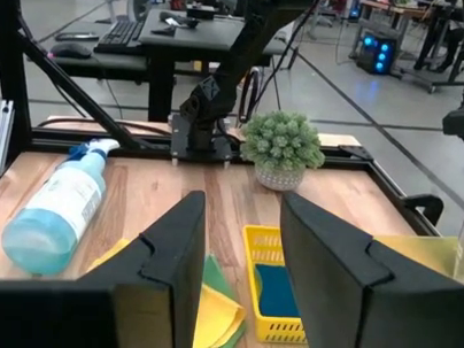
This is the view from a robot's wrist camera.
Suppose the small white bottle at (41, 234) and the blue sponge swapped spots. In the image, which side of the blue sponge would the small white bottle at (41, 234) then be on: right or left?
right

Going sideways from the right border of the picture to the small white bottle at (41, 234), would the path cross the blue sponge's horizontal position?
yes

